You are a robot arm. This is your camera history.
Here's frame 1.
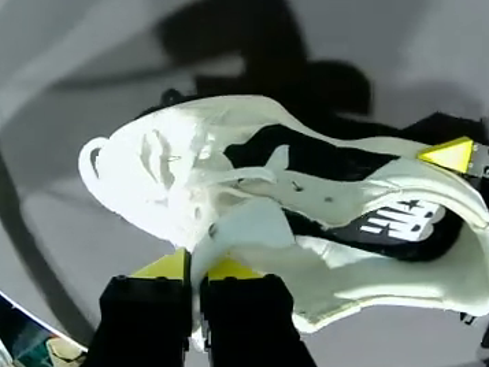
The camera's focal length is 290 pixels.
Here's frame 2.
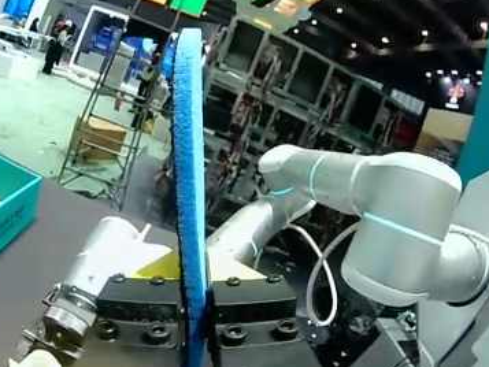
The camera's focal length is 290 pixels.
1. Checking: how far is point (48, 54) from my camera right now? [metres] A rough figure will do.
Estimated at 4.59 m.
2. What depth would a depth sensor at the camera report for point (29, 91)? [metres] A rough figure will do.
It's 3.78 m away.
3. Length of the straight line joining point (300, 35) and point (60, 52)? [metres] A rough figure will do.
Roughly 5.37 m in a straight line.
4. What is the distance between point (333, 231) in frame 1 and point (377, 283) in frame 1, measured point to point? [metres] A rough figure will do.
Roughly 0.05 m.
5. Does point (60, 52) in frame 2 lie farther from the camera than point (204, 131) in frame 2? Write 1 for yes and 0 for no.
1
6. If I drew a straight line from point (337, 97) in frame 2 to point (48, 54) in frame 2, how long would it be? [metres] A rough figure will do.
About 5.71 m apart.
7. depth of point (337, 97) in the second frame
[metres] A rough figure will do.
Depth: 2.27 m.
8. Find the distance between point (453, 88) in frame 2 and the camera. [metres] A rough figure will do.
About 5.23 m from the camera.
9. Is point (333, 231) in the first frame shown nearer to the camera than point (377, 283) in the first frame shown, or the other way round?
Point (377, 283) in the first frame shown is in front.
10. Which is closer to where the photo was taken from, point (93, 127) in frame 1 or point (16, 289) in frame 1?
I'd say point (93, 127) in frame 1.
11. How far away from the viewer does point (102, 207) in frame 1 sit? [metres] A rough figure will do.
Roughly 0.28 m.
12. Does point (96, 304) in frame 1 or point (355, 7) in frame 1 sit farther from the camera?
Point (96, 304) in frame 1, by depth.
